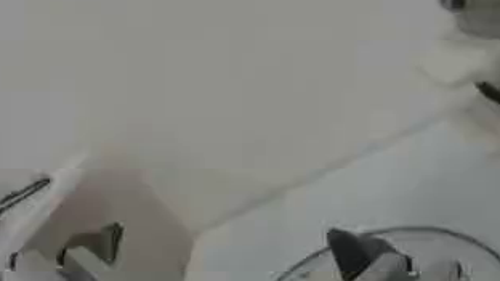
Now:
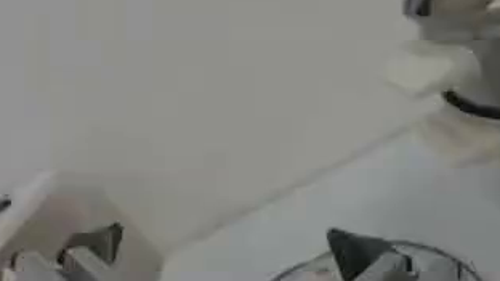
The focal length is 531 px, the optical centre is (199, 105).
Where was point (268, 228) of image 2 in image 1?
[297, 211]
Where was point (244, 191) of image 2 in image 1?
[274, 175]
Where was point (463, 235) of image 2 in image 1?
[493, 223]
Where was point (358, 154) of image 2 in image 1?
[388, 141]
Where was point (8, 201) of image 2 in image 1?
[47, 179]
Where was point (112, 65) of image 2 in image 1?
[148, 49]
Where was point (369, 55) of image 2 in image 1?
[402, 43]
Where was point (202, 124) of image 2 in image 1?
[235, 108]
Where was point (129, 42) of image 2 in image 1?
[164, 27]
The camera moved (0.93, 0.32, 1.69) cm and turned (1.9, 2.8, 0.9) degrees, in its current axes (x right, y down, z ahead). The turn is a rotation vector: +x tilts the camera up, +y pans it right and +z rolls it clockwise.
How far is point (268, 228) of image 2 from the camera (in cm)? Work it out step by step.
Match in image 1: (297, 211)
Lens distortion: small
Without the rotation = (297, 211) rotated by (-1.9, -2.8, -0.9) degrees = (273, 227)
Shift in x = 273 − 268 = 5 px, too small to triangulate
Depth by eye ≈ 71.1 cm
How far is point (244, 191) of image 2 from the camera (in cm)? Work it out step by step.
Match in image 1: (274, 175)
Lens distortion: small
Without the rotation = (274, 175) rotated by (-1.9, -2.8, -0.9) degrees = (249, 192)
Shift in x = 249 − 244 = 5 px, too small to triangulate
Depth by eye ≈ 77.8 cm
